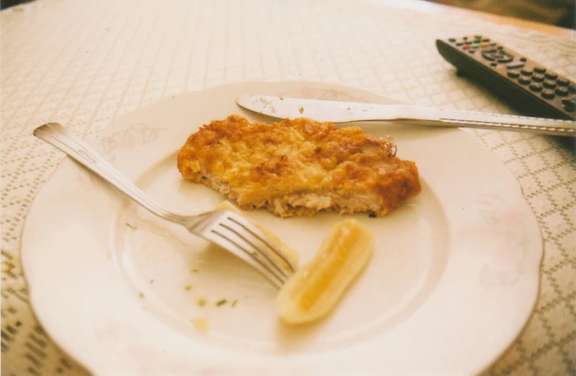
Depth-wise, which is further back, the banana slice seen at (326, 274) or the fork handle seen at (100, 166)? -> The fork handle, by depth.
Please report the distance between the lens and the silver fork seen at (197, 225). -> Around 0.287 meters.
